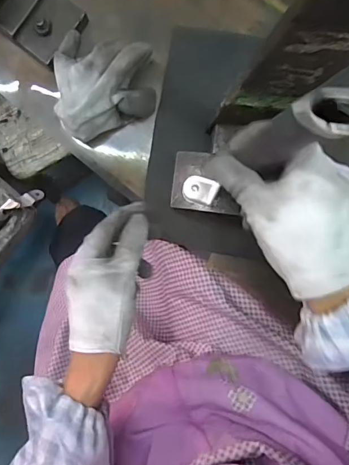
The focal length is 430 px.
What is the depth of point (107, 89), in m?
0.36
